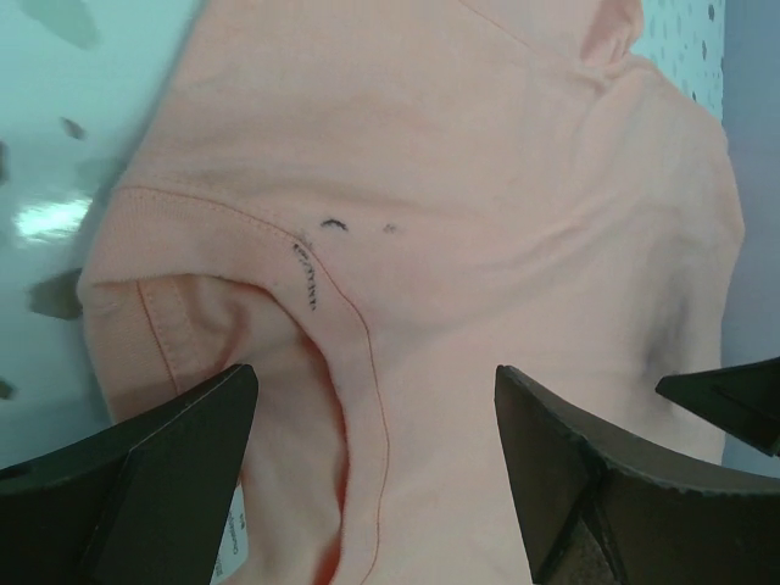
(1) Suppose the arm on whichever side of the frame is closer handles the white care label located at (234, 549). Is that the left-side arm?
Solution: Yes.
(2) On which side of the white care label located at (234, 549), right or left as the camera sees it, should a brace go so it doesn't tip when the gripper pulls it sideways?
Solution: Right.
